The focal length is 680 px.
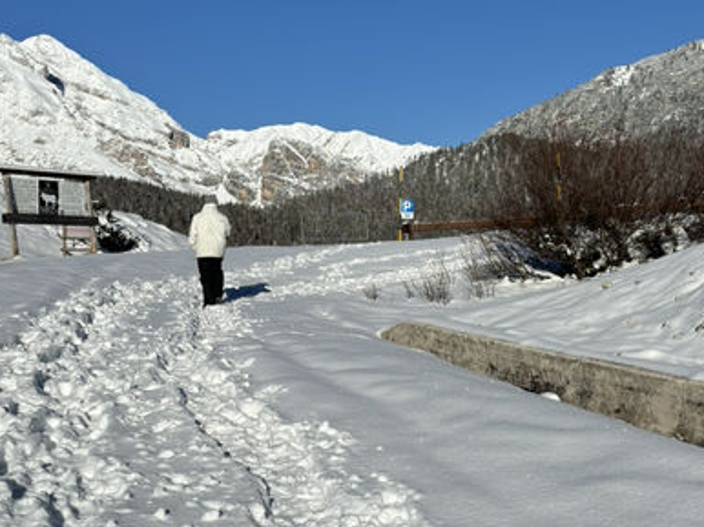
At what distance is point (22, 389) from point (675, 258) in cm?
759

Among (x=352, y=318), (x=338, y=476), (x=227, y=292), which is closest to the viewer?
(x=338, y=476)

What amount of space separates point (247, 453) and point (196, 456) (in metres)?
0.30

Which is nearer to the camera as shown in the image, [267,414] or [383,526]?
[383,526]

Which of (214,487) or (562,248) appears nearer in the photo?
(214,487)

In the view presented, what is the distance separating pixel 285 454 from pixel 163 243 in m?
34.0

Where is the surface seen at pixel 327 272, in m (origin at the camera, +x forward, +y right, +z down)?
(16.02, -0.59, 0.23)

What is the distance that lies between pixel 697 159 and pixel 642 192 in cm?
102

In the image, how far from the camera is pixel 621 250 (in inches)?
422

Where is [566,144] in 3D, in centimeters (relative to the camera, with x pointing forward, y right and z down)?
(1051, 321, -177)

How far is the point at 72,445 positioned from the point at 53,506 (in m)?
0.86

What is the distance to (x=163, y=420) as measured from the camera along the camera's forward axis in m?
4.48

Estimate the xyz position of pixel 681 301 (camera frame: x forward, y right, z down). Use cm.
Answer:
(746, 351, 42)

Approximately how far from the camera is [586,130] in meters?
11.2

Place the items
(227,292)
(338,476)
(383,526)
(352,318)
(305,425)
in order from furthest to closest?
1. (227,292)
2. (352,318)
3. (305,425)
4. (338,476)
5. (383,526)

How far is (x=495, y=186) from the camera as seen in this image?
11.4 m

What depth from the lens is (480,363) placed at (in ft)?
19.5

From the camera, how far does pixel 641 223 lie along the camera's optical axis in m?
10.5

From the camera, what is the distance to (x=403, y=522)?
3.04m

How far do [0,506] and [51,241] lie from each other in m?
25.4

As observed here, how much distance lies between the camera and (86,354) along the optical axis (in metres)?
6.26

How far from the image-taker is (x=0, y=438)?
153 inches

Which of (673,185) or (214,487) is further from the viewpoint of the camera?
(673,185)
